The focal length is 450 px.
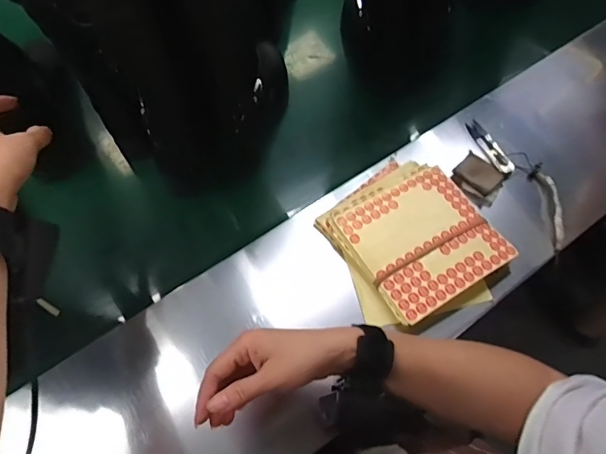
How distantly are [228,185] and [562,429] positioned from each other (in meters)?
0.48

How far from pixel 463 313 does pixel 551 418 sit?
0.662 ft

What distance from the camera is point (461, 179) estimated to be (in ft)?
2.03

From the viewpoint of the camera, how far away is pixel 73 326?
2.500ft

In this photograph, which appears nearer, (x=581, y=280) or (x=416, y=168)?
(x=416, y=168)

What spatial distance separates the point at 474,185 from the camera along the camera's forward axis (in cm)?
61.1

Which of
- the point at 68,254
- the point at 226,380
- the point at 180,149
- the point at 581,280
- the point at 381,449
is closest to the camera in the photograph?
the point at 226,380

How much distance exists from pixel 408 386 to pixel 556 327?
44.79 inches

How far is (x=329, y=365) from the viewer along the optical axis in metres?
0.40

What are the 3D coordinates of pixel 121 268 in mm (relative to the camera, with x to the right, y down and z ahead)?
(-320, 74, 788)

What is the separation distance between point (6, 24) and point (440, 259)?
0.62m

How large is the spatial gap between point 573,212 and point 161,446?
122.7 cm

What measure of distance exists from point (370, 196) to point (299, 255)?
37.2 centimetres

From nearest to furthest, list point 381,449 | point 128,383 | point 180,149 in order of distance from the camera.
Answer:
point 381,449, point 180,149, point 128,383

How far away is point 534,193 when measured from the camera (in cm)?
62.1

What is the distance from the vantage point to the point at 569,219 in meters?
1.32

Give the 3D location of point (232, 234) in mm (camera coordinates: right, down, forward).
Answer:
(-118, 13, 751)

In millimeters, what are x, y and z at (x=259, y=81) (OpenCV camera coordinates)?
(-56, -187, 572)

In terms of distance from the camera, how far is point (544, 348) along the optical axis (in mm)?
1392

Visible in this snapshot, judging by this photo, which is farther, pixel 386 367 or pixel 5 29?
pixel 5 29

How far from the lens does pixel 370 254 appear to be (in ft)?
1.79

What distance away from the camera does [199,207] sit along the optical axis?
678mm
